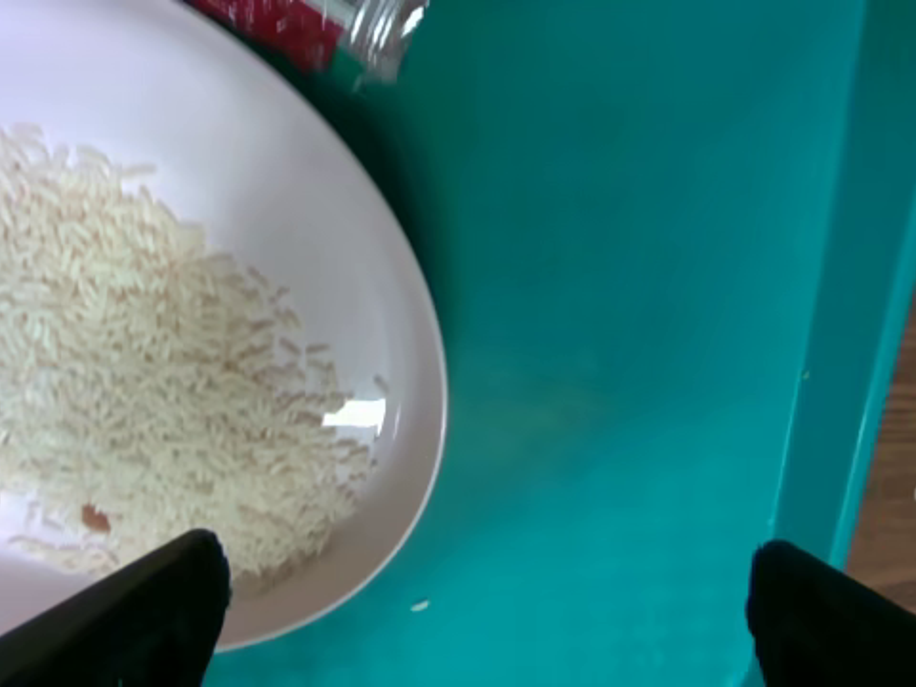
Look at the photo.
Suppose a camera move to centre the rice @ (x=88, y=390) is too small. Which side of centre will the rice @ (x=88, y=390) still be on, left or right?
left

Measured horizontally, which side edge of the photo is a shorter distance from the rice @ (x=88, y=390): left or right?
left

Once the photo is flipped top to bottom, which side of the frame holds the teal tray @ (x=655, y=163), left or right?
right

